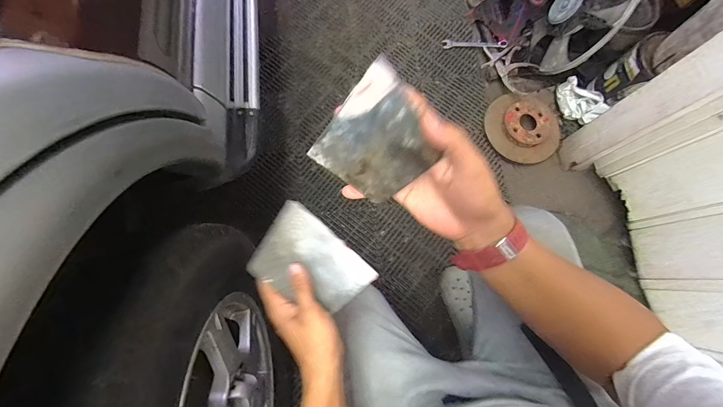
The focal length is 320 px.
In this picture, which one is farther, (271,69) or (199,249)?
(271,69)

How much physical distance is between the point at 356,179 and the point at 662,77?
29.35 inches

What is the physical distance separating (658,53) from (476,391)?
36.07 inches

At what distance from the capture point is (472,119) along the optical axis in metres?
0.983

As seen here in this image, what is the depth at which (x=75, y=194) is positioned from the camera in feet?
0.723

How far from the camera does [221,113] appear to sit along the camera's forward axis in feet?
1.804

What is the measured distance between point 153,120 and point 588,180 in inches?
39.14

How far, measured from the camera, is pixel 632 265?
33.54 inches

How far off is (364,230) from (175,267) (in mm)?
557

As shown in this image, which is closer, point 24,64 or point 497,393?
point 24,64

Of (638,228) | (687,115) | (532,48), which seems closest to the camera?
(687,115)

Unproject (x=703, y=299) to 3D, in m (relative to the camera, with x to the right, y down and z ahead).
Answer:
(0.716, 0.200, 0.664)

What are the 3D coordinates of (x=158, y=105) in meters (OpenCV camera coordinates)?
(-0.212, -0.103, 0.338)

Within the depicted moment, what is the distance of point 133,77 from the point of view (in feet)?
1.005

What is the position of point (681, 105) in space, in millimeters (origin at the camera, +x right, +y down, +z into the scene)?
(596, -183, 587)

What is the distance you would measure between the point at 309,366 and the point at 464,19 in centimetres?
112.5

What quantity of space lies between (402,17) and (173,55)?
86.5cm

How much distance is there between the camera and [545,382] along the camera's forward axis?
44.3cm

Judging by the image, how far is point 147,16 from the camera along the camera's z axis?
1.212ft

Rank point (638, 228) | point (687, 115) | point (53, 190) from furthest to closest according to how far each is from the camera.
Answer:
point (638, 228) → point (687, 115) → point (53, 190)

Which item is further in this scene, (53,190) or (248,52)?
(248,52)

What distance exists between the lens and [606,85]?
2.939 feet

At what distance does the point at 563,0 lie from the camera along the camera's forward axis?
34.35 inches
